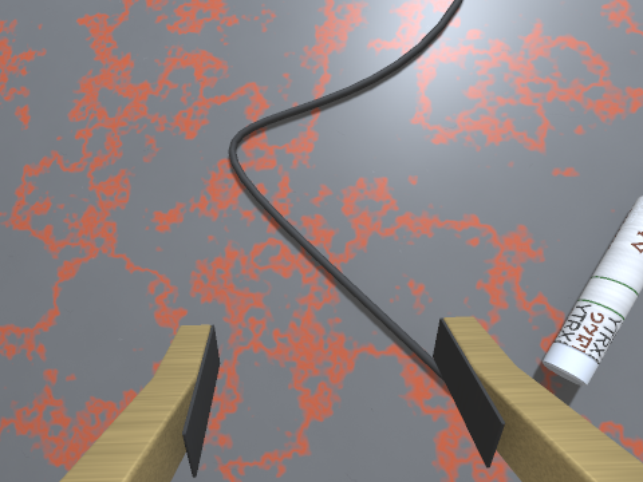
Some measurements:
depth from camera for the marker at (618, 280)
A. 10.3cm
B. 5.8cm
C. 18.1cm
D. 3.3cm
C
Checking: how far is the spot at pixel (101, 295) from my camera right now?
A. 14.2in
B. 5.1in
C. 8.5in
C
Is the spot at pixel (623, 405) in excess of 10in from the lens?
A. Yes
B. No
B
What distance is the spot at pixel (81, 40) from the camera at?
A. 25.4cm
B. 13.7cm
A
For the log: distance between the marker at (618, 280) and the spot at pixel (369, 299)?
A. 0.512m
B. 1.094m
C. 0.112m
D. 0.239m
C
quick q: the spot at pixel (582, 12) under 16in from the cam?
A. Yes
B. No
A
